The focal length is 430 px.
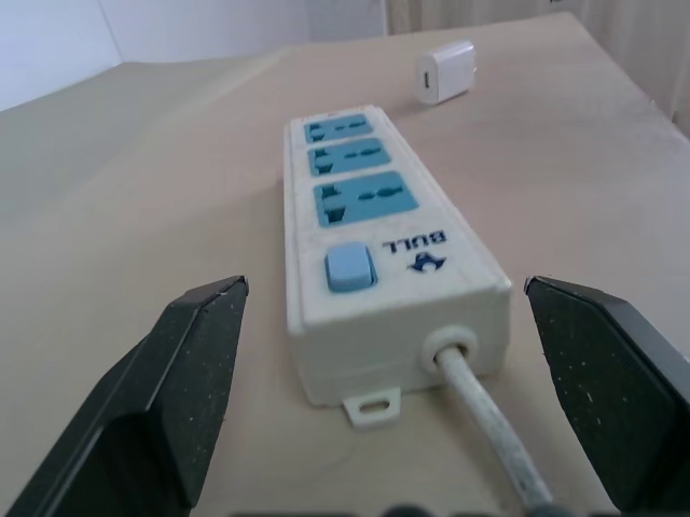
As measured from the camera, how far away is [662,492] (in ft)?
0.204

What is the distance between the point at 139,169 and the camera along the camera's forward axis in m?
0.310

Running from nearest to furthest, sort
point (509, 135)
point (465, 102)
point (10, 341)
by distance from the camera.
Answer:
point (10, 341)
point (509, 135)
point (465, 102)

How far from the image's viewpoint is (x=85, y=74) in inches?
28.69

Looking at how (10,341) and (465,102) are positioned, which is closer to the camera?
(10,341)

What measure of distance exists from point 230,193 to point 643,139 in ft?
0.785

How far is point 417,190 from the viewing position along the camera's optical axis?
145 millimetres

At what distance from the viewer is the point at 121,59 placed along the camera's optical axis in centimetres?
79.0

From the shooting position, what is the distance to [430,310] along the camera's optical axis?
103mm

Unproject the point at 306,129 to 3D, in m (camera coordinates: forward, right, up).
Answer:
(0.216, -0.020, 0.066)

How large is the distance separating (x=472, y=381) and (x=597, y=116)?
0.248 m

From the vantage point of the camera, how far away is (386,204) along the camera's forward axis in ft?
0.453

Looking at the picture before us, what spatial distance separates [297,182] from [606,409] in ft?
0.420

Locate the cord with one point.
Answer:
(490, 425)

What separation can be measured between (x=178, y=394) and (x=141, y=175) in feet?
0.901

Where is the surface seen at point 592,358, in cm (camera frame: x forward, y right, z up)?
(7.6, 4.4, -1.8)

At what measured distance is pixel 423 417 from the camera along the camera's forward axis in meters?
0.113

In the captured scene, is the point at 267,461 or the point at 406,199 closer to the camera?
the point at 267,461
